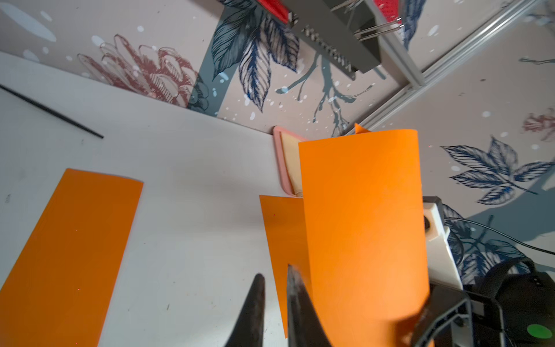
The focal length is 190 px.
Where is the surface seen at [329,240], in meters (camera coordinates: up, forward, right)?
(-0.047, 0.138, 0.038)

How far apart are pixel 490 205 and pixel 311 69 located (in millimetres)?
621

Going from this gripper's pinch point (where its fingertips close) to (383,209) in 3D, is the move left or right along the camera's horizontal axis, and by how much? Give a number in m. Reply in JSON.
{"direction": "right", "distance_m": 0.076}

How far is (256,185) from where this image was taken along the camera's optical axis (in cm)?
53.9

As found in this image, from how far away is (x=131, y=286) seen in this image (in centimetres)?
28.7

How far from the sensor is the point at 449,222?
606 millimetres

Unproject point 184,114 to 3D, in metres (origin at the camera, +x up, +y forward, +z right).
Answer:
(0.132, 0.505, -0.236)

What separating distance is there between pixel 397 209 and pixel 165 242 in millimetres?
357

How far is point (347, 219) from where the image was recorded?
13.6cm

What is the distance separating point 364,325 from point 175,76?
0.547 metres

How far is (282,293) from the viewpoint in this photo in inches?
16.96

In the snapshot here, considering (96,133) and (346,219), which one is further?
(96,133)

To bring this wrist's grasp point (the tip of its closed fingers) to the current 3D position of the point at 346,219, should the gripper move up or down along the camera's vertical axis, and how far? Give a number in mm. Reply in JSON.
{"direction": "up", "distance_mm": 18}

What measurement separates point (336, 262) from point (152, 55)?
20.05 inches

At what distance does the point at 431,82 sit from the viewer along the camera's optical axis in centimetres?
66.9

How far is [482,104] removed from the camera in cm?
57.3

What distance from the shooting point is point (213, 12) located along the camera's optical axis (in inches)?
15.62

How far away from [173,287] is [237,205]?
19.5 centimetres

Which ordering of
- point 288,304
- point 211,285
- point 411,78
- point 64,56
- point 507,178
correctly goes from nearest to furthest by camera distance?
point 288,304
point 211,285
point 64,56
point 507,178
point 411,78

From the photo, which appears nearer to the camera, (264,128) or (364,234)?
(364,234)

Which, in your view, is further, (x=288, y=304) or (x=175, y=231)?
(x=175, y=231)

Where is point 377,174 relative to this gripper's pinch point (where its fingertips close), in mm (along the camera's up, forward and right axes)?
(47, 38, 69)

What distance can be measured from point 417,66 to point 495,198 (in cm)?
44.0

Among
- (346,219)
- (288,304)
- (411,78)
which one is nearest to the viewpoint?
(288,304)

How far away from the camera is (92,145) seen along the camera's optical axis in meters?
0.343

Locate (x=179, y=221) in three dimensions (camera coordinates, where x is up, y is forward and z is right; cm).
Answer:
(-9.2, 37.2, -18.3)

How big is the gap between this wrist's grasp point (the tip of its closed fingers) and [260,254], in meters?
0.374
